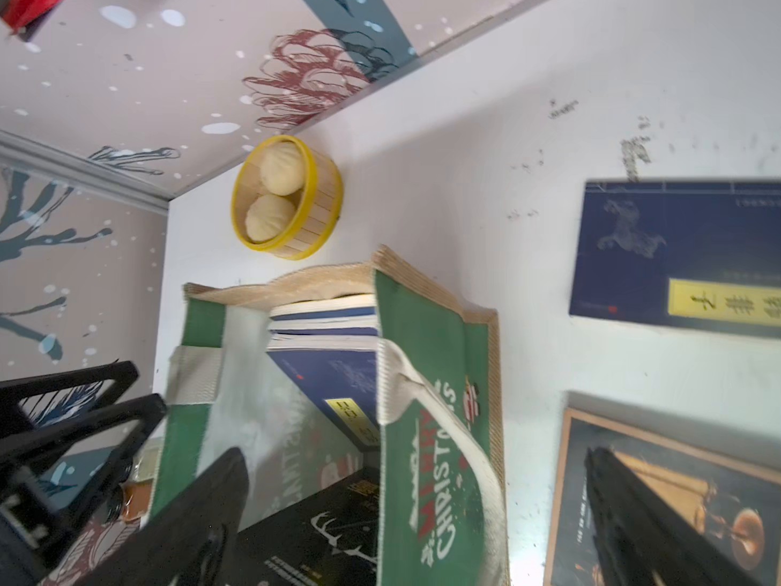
If the navy book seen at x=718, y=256 were shoved to the right across the picture, would it head toward the edge or the middle?
Answer: the edge
If the navy book should be pushed away from the handle, do the fingers go on its left or right side in the camera image?
Answer: left
